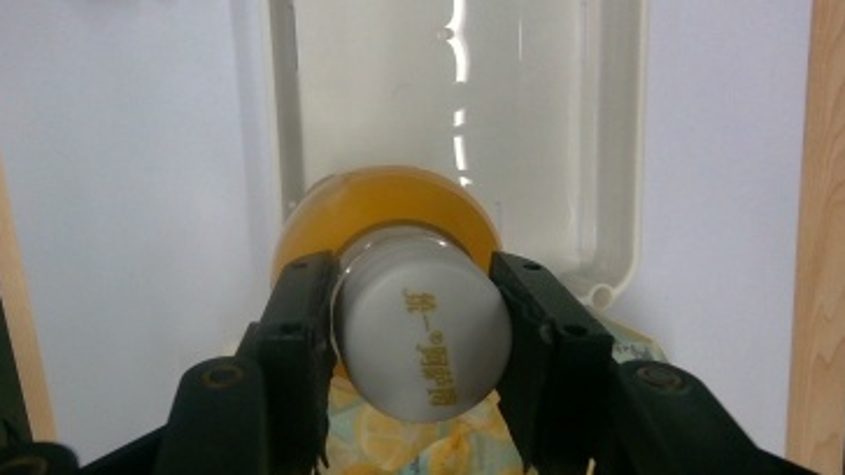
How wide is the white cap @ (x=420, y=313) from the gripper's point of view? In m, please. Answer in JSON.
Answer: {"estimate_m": 0.030}
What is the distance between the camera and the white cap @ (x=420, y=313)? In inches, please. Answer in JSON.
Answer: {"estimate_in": 3.4}
